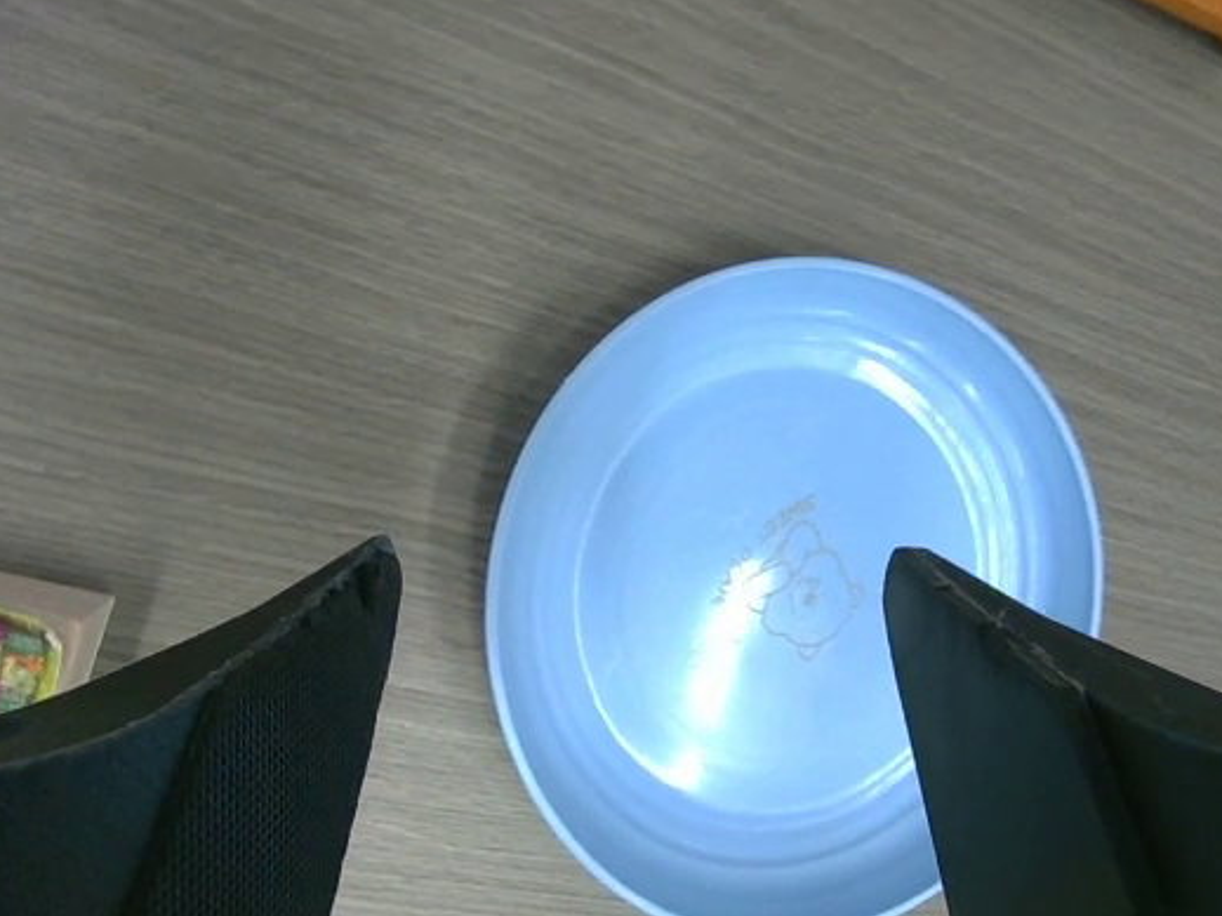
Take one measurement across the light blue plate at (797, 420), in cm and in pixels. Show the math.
Actual size ≈ 19.4 cm
Edges: (600, 878), (957, 301)
Size in pixels = sqrt((957 - 600)^2 + (878 - 301)^2) = 679 px
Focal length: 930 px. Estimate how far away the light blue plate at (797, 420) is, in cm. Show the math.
Distance = focal length * actual size / size in pixels = 930 * 19.4 / 679 = 26.6 cm
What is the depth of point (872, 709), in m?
0.30
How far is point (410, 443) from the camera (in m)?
0.25
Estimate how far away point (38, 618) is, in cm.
21.1
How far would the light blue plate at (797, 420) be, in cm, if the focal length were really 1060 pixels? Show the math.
Distance = focal length * actual size / size in pixels = 1060 * 19.4 / 679 = 30.3 cm
